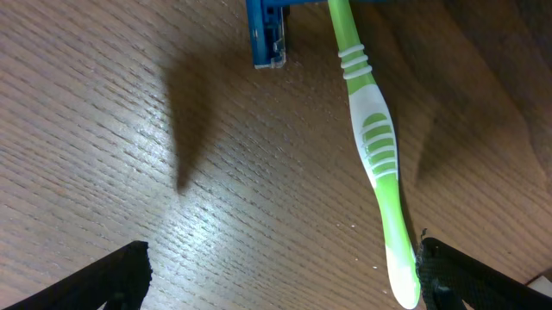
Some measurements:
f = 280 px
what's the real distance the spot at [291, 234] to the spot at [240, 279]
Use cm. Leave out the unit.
3.6
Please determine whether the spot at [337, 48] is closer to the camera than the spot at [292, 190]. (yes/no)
yes
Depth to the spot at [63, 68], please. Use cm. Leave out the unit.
9.4
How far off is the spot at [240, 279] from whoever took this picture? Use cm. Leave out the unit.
13.4
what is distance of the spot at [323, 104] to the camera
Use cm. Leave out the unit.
10.2
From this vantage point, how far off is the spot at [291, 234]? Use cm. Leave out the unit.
12.5
